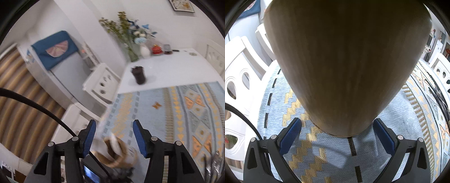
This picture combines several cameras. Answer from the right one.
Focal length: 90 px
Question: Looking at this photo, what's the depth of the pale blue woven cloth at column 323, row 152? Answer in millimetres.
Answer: 98

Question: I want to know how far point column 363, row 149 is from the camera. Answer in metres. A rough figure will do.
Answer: 0.10

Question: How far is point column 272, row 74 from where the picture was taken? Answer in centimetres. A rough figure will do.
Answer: 17

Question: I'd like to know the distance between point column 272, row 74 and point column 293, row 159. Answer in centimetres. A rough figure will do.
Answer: 20

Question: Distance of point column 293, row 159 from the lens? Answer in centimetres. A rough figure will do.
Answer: 9

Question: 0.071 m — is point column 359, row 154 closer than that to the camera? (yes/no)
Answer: no

